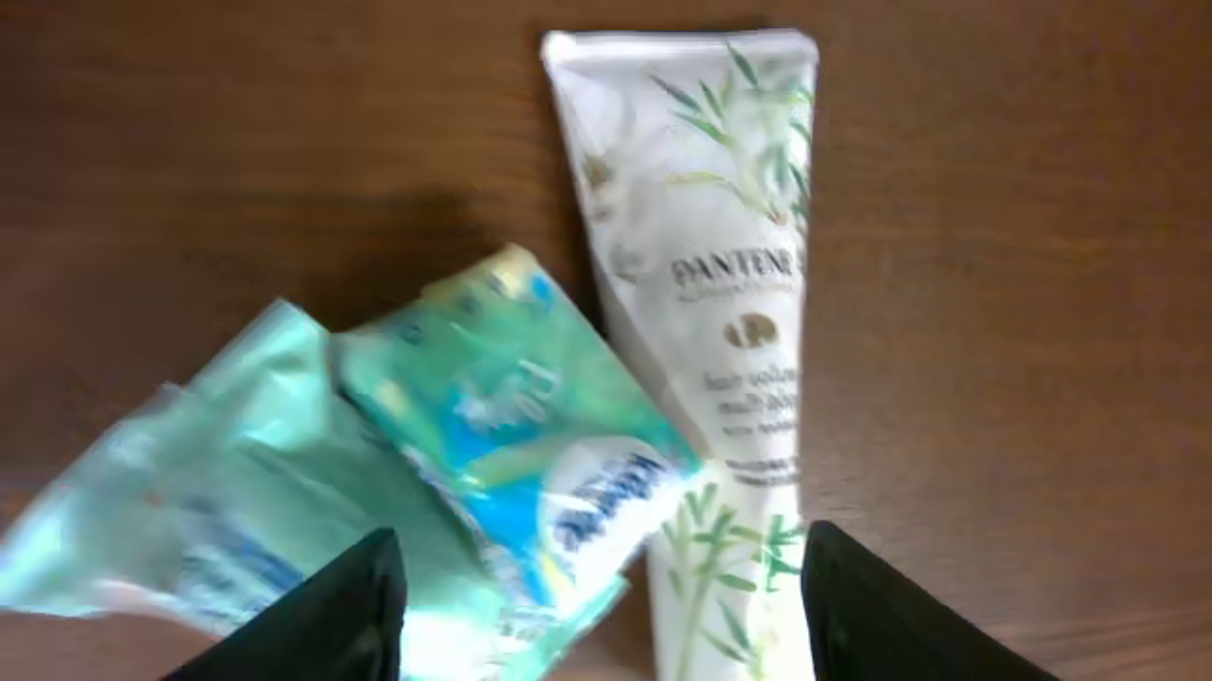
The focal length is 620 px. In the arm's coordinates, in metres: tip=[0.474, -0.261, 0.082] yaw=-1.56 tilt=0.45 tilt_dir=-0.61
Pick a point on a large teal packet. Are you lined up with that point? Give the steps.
Large teal packet: pixel (180, 540)
Spot straight below the gripper: (559, 492)
Gap right in the picture ≈ -0.072 m
Gap up in the picture ≈ -0.007 m
Picture right, in the arm's axes = (cos(yaw), sin(yaw)) = (cos(-1.56), sin(-1.56)) = (0.011, -1.000)
Picture up, in the arm's axes = (-sin(yaw), cos(yaw)) = (1.000, 0.011)
Move = gap right · picture right + gap up · picture up = -0.072 · (0.011, -1.000) + (-0.007) · (1.000, 0.011) = (-0.008, 0.072) m
Target = tip + move = (0.474, -0.261) + (-0.008, 0.072) = (0.466, -0.189) m
Distance to move = √((-0.008)² + 0.072²) = 0.072 m
Lined up (within 0.02 m)? 0.072 ≥ 0.02, so no
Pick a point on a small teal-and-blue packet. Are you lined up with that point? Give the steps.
Small teal-and-blue packet: pixel (516, 439)
Spot straight below the gripper: (559, 492)
Gap right in the picture ≈ -0.008 m
Gap up in the picture ≈ 0.011 m
Picture right, in the arm's axes = (cos(yaw), sin(yaw)) = (cos(-1.56), sin(-1.56)) = (0.011, -1.000)
Picture up, in the arm's axes = (-sin(yaw), cos(yaw)) = (1.000, 0.011)
Move = gap right · picture right + gap up · picture up = -0.008 · (0.011, -1.000) + 0.011 · (1.000, 0.011) = (0.011, 0.008) m
Target = tip + move = (0.474, -0.261) + (0.011, 0.008) = (0.485, -0.253) m
Distance to move = √(0.011² + 0.008²) = 0.014 m
Lined up (within 0.02 m)? 0.014 < 0.02, so yes
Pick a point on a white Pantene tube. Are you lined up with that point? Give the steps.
White Pantene tube: pixel (716, 324)
Spot straight below the gripper: (559, 492)
Gap right in the picture ≈ 0.042 m
Gap up in the picture ≈ 0.034 m
Picture right, in the arm's axes = (cos(yaw), sin(yaw)) = (cos(-1.56), sin(-1.56)) = (0.011, -1.000)
Picture up, in the arm's axes = (-sin(yaw), cos(yaw)) = (1.000, 0.011)
Move = gap right · picture right + gap up · picture up = 0.042 · (0.011, -1.000) + 0.034 · (1.000, 0.011) = (0.034, -0.042) m
Target = tip + move = (0.474, -0.261) + (0.034, -0.042) = (0.508, -0.303) m
Distance to move = √(0.034² + (-0.042)²) = 0.054 m
Lined up (within 0.02 m)? 0.054 ≥ 0.02, so no
